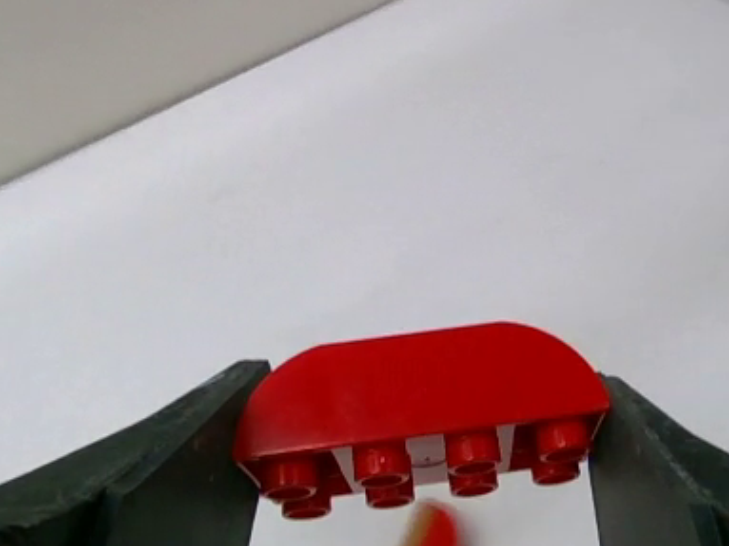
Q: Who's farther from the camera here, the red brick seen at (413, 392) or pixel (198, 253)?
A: pixel (198, 253)
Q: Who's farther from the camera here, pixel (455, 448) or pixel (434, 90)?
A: pixel (434, 90)
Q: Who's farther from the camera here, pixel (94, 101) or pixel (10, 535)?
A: pixel (94, 101)
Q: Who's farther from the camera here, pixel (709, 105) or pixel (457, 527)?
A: pixel (709, 105)
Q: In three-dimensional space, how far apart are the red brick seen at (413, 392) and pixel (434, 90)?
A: 61.3 cm
